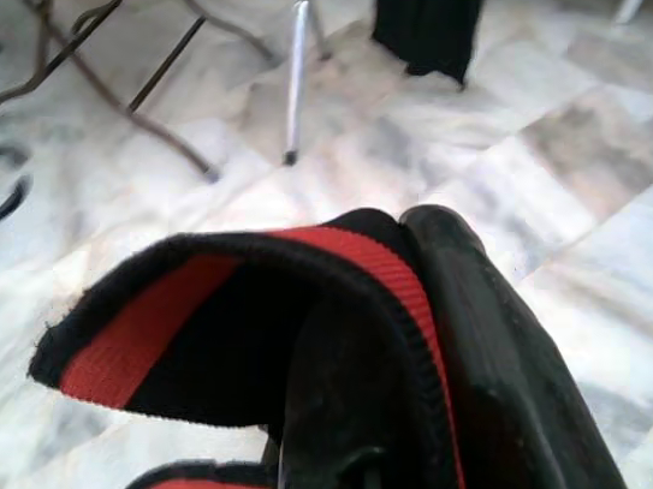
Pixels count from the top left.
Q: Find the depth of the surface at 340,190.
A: 1089 millimetres.
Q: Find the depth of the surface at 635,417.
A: 821 millimetres.
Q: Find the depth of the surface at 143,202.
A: 1046 millimetres.
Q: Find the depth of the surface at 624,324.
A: 917 millimetres.
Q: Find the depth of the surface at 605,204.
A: 1096 millimetres.
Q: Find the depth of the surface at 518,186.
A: 1119 millimetres.
